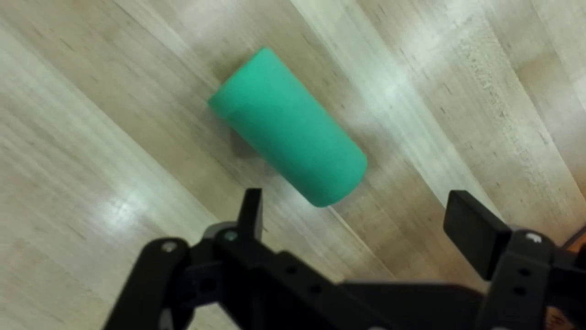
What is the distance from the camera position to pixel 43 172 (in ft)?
0.559

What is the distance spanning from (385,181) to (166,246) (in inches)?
5.40

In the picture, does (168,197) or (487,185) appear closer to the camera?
(168,197)

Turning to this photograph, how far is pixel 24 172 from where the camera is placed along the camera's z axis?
16.9cm

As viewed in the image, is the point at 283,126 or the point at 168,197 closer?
the point at 283,126

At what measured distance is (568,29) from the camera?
194 mm

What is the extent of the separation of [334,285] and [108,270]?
0.519 ft

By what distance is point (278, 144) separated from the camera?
150 millimetres

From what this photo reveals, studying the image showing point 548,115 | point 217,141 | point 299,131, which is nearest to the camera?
point 299,131

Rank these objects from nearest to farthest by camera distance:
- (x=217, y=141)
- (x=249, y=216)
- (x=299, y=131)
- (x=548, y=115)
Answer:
(x=249, y=216)
(x=299, y=131)
(x=217, y=141)
(x=548, y=115)

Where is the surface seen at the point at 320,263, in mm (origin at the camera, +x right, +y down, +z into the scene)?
(17, 62, 211)

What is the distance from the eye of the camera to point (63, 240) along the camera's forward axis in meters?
0.181

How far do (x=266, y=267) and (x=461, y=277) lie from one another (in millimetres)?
194

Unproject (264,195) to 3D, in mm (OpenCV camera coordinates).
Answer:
(-16, 17, 192)

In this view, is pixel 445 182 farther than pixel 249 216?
Yes

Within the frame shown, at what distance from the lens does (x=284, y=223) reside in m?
0.199

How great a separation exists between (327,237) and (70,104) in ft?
0.507

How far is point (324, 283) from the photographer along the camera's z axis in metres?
0.085

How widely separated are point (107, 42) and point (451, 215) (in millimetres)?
180

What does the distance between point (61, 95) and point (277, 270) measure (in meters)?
0.144

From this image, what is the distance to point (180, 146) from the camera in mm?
178

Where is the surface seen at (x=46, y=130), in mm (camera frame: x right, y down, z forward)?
(-122, -17, 166)

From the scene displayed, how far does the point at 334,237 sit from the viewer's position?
0.679 ft
